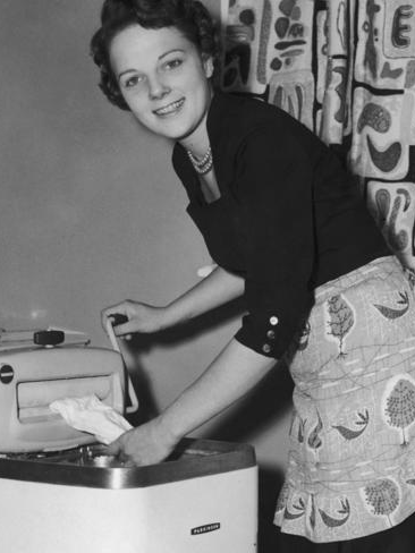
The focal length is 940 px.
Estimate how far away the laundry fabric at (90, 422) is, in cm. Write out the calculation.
Edges: (56, 400), (115, 441)
Actual size ≈ 11.4 cm
Size in pixels = √((115 − 56)² + (441 − 400)²) = 72 px
Depth = focal length × actual size / size in pixels = 940 × 11.4 / 72 = 148.8 cm
